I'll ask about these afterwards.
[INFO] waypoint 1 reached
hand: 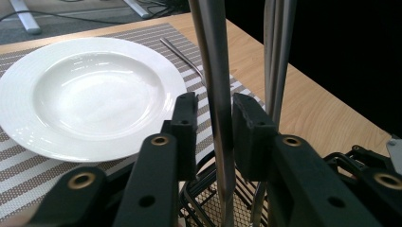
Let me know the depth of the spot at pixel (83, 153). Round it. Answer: 8 in
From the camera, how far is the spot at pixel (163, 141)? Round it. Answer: 3 in
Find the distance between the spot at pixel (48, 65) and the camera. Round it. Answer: 10 in
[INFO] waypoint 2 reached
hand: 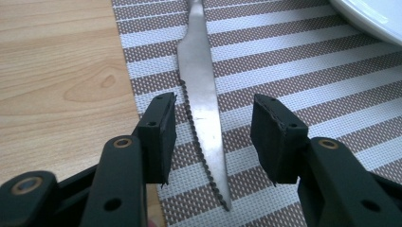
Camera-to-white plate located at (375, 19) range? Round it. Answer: 4 in
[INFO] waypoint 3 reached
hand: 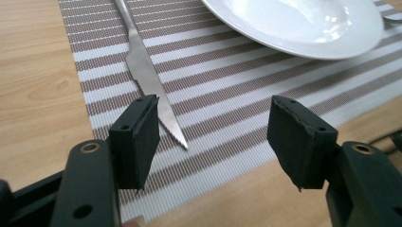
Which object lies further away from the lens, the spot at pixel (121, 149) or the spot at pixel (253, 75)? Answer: the spot at pixel (253, 75)
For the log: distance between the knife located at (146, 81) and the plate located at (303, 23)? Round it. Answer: 8 in
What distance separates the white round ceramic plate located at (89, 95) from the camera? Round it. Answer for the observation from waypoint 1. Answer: 11 in
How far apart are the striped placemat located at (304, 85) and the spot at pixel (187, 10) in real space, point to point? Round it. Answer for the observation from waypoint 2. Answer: 4 in
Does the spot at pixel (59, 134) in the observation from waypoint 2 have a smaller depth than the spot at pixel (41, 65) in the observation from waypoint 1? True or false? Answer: true
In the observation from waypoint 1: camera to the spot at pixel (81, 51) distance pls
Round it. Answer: 12 in
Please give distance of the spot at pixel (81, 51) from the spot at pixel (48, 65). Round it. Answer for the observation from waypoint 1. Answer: 2 in
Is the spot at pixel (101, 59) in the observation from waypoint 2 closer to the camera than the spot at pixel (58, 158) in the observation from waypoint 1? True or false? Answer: true
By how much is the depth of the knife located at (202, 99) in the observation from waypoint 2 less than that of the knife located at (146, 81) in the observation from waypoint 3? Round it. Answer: 2 in
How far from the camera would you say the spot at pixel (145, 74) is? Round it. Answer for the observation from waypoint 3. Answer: 7 in
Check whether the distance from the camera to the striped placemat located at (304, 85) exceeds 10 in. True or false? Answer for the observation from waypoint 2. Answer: false
